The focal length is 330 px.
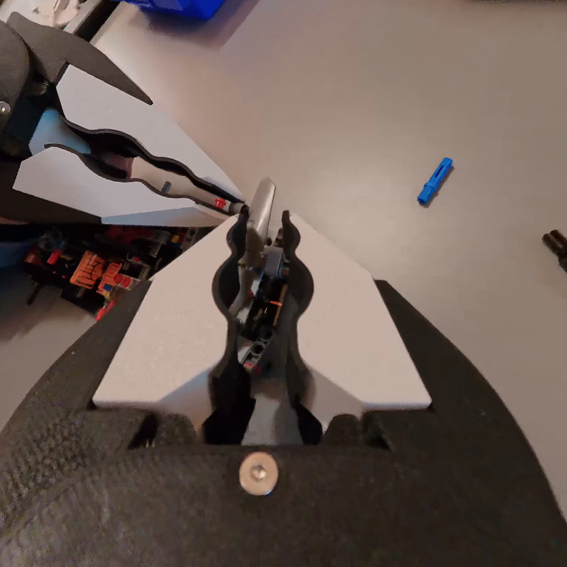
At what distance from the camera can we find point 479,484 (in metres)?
0.058

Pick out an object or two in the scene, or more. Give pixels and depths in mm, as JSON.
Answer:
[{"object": "model", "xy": [92, 267], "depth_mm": 210}, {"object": "blue pin", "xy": [435, 180], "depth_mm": 154}]

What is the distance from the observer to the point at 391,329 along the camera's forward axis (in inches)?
3.25

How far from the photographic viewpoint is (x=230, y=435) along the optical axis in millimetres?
169

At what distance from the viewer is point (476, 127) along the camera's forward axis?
0.516ft

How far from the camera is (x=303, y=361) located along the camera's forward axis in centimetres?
7.4

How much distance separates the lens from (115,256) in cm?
20.9

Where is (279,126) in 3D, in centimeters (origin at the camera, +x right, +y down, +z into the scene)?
(-0.4, -11.0, 21.5)

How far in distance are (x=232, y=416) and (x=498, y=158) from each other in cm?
17.5

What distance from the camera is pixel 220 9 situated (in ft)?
0.965

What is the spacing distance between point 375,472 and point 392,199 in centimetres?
14.0

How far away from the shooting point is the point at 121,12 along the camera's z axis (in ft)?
1.337

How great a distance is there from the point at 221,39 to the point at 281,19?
65 millimetres

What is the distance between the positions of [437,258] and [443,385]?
9.3 cm

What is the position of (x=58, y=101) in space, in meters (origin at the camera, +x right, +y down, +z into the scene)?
(-0.110, -0.089, 0.143)
